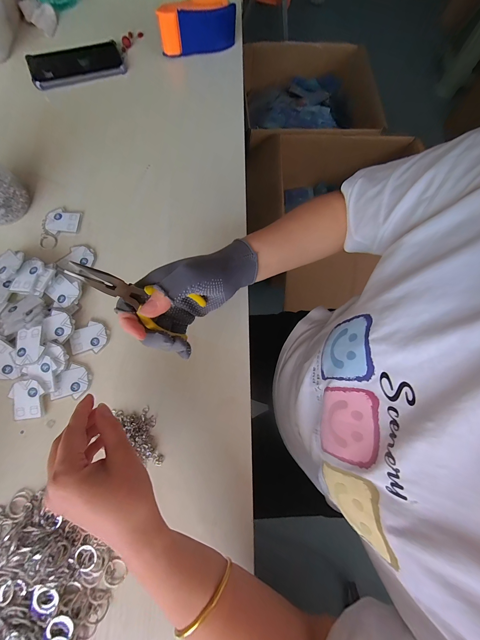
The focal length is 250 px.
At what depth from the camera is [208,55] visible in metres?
0.514

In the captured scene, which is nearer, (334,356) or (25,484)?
(334,356)

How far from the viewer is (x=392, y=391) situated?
20.8 centimetres

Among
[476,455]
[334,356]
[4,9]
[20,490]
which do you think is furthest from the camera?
[4,9]

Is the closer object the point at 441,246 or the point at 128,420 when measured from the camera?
the point at 441,246

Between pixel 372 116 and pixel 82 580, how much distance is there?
5.405 feet

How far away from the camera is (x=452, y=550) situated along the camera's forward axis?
0.521ft

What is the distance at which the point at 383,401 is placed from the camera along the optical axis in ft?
0.698

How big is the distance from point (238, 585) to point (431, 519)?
0.655 ft

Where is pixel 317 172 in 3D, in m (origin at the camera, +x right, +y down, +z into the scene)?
(0.337, -0.643, 1.105)

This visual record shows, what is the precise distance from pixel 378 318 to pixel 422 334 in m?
0.035

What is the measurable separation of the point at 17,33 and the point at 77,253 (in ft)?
1.788

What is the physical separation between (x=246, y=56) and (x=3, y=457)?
177.4 cm

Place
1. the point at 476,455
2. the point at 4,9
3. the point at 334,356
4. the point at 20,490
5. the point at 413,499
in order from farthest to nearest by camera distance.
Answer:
the point at 4,9 → the point at 20,490 → the point at 334,356 → the point at 413,499 → the point at 476,455

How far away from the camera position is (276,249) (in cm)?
30.2

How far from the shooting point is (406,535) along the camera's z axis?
175 mm

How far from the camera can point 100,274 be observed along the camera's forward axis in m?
0.212

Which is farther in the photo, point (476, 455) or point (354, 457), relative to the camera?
point (354, 457)

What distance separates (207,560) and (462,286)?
12.34 inches

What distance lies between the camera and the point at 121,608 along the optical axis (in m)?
0.285

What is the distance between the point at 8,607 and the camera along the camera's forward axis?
271 millimetres

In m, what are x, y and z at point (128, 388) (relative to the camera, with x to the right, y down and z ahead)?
(-0.152, 0.093, 0.346)

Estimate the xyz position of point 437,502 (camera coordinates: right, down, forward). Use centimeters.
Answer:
(13.4, 12.3, 17.1)
